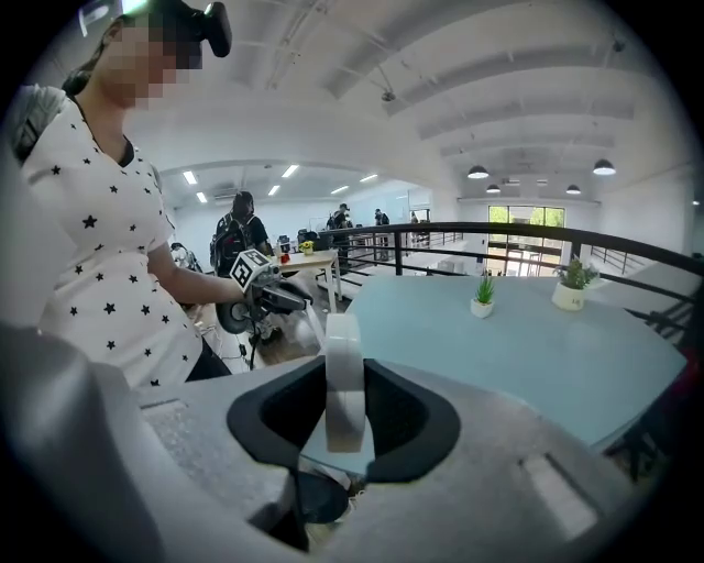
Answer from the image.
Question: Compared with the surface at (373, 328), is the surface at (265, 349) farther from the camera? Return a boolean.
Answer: true

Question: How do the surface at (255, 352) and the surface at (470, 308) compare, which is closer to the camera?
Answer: the surface at (470, 308)

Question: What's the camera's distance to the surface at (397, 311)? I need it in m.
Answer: ~0.520 m

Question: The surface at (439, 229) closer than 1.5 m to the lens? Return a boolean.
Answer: true

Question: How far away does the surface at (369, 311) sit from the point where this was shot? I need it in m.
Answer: ~0.545 m

